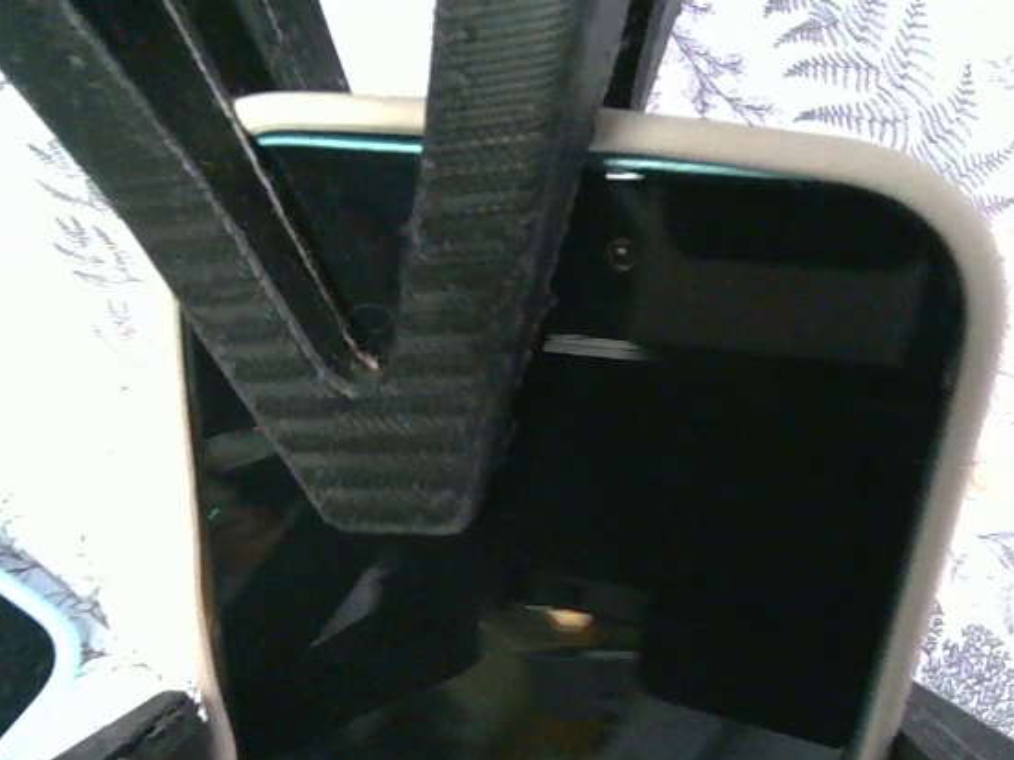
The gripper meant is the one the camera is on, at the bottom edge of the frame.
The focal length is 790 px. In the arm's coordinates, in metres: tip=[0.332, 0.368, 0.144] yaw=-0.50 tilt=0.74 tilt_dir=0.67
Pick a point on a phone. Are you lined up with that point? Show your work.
Phone: pixel (729, 479)
Going straight down, the gripper lands at: (534, 729)
Offset right in the image ≈ 0.009 m
Offset up in the image ≈ 0.025 m
Image right, in the arm's axes = (cos(yaw), sin(yaw)) = (cos(-0.50), sin(-0.50)) = (0.878, -0.479)
Image up, in the arm's axes = (-sin(yaw), cos(yaw)) = (0.479, 0.878)
Move = offset right × image right + offset up × image up = 0.009 × (0.878, -0.479) + 0.025 × (0.479, 0.878) = (0.020, 0.018) m
New position = tip + move = (0.332, 0.368) + (0.020, 0.018) = (0.352, 0.386) m
Length of the move = √(0.020² + 0.018²) = 0.027 m
Lined up (within 0.02 m)? 0.027 ≥ 0.02, so no
